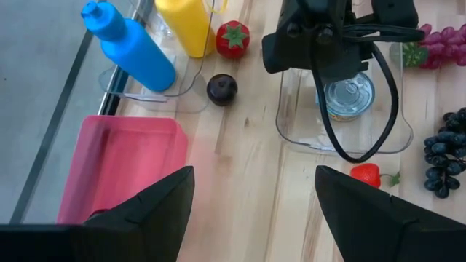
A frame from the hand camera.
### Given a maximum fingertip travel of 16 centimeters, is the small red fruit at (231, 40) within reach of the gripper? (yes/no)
no

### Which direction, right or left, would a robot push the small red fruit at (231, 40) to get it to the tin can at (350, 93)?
right

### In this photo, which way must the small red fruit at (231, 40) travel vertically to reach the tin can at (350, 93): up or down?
down

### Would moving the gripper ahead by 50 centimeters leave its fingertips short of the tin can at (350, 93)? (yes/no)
no

